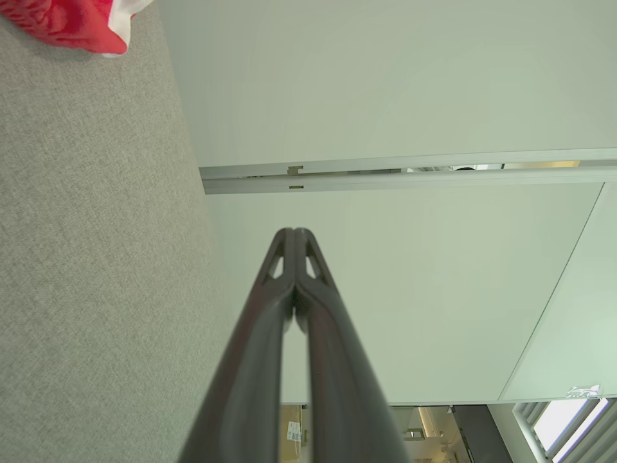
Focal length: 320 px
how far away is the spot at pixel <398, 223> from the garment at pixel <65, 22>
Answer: 79.1 cm
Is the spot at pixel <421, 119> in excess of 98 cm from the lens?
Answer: No
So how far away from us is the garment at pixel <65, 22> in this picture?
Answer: 14.0 cm
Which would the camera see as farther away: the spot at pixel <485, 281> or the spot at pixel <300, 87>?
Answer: The spot at pixel <485, 281>
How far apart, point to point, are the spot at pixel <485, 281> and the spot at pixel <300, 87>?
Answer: 76.1 cm
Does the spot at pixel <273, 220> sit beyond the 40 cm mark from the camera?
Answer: Yes
